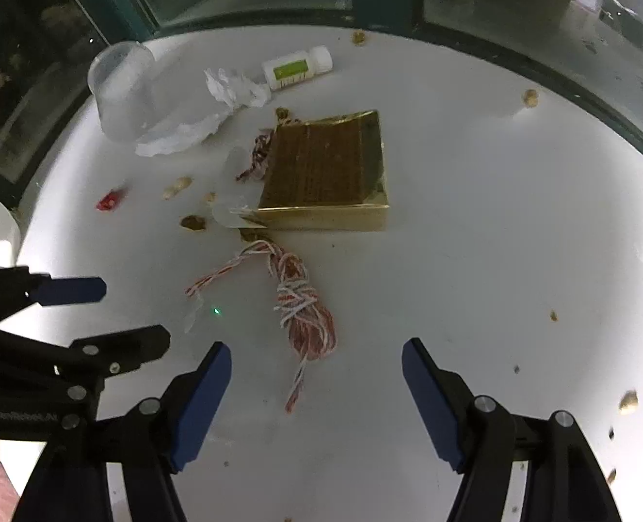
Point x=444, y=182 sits 195 mm from the camera.
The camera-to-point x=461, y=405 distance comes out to 72 mm.
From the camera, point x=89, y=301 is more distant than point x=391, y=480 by 24 mm.
